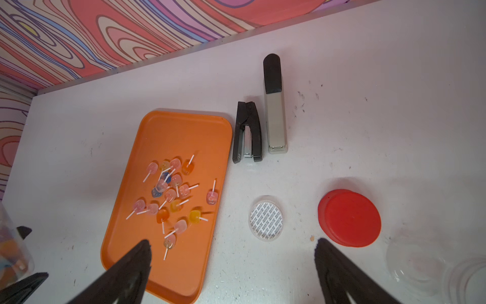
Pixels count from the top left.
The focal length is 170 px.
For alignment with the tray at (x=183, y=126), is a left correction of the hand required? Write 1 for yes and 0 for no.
1
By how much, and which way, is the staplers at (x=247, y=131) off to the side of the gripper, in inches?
right: 0.8 in
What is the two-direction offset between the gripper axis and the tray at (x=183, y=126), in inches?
left: 4.4 in, down: 1.1 in
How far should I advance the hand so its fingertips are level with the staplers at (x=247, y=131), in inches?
8.7 in
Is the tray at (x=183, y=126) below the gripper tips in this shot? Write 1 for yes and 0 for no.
0
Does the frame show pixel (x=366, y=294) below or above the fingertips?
below
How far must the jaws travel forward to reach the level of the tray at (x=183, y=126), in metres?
0.282 m
